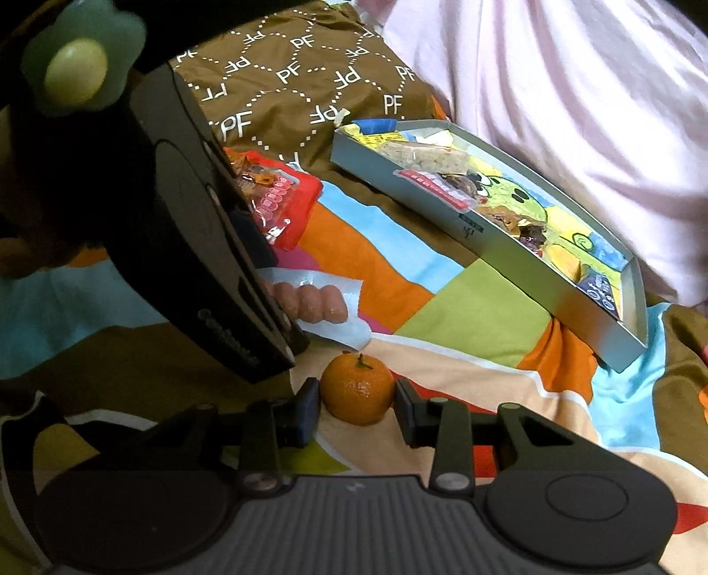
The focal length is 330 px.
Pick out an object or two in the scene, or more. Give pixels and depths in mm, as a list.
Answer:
- pink sheet [553, 87]: 355 mm
- tray [553, 305]: 226 mm
- small orange [358, 389]: 134 mm

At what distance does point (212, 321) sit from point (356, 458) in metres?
0.10

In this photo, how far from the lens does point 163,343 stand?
133 mm

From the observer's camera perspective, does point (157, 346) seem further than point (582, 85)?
No

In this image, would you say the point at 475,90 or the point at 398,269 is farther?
the point at 475,90

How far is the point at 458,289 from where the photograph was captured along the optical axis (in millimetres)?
230

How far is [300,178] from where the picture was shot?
25.7 cm

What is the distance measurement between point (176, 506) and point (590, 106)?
57.7cm

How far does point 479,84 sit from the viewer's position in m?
0.41

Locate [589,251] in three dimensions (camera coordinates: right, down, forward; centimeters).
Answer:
(30.1, -7.4, 34.3)

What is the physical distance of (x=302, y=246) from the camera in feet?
0.78

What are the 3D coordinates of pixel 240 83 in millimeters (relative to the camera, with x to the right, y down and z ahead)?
(-136, -261, 298)

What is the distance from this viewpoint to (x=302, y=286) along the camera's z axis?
20.3 centimetres

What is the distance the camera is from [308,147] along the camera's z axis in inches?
12.37

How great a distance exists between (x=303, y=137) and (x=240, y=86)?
0.11 metres

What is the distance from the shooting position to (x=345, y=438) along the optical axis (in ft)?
0.47

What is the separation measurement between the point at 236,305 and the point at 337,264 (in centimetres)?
15.5
